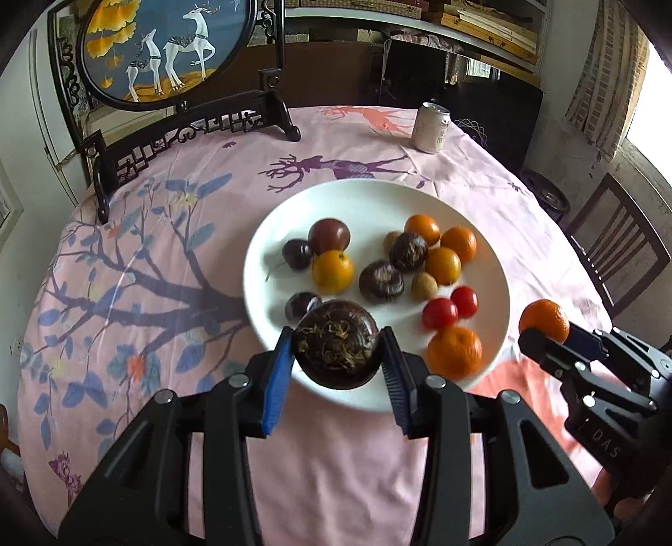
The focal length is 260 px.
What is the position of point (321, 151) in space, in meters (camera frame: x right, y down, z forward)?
(-0.025, -0.192, 0.402)

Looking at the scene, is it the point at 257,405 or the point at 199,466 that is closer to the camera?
the point at 257,405

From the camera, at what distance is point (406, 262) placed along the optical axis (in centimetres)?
23.5

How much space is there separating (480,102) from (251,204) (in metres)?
2.062

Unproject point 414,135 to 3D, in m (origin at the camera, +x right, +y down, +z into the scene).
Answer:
(0.149, -0.248, 0.430)

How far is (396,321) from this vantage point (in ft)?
0.729

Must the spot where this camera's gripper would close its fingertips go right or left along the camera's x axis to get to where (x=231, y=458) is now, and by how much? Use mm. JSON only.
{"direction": "left", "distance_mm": 24}

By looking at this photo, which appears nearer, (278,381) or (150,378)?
(278,381)

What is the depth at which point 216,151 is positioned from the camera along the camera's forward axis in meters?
0.400

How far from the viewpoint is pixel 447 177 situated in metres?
0.365

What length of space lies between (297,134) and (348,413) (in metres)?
0.436

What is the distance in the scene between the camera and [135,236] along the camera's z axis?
273 millimetres

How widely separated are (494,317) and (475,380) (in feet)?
0.246

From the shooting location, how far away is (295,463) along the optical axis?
15.0cm

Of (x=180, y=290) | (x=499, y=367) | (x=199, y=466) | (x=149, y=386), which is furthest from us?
(x=180, y=290)

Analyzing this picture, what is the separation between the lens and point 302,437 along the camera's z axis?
0.164 metres

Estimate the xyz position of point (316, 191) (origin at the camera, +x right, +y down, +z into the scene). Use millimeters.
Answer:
(-22, -84, 283)

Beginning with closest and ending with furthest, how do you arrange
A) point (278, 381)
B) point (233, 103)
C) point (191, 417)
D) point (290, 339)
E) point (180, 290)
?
point (191, 417) < point (278, 381) < point (290, 339) < point (180, 290) < point (233, 103)

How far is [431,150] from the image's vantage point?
429mm

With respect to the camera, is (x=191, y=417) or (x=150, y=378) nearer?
(x=191, y=417)

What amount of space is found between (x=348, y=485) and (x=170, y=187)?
435 millimetres

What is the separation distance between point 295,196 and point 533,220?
0.375 m

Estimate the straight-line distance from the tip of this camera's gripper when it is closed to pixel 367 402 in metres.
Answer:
0.066

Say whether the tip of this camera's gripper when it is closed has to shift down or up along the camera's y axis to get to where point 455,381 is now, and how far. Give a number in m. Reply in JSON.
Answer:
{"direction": "down", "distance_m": 0.053}

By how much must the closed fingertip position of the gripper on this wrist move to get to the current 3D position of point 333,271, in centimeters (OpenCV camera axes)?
(-0.2, -3.1, 8.1)

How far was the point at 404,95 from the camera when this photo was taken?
218.0 cm

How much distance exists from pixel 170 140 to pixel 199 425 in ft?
1.542
